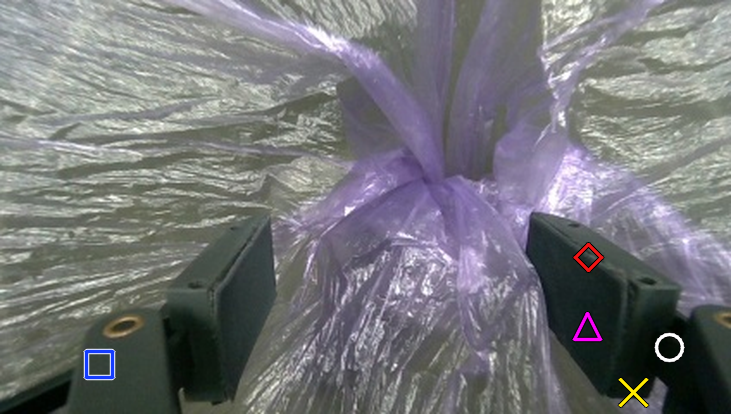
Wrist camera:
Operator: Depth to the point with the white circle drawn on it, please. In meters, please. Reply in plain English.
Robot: Roughly 0.062 m.
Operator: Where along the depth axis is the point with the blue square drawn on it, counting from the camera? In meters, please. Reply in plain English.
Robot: Close to 0.051 m.
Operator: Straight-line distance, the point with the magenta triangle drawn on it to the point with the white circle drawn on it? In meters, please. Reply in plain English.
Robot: Just about 0.015 m.
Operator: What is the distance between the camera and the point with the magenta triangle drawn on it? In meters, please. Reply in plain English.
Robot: Roughly 0.077 m from the viewpoint.
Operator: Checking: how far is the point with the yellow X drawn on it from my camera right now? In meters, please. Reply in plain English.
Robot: Roughly 0.069 m from the viewpoint.
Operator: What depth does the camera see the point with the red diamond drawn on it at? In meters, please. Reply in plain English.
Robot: Its depth is about 0.077 m.
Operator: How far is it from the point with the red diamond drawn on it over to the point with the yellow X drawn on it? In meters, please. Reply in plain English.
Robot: 0.025 m or so.
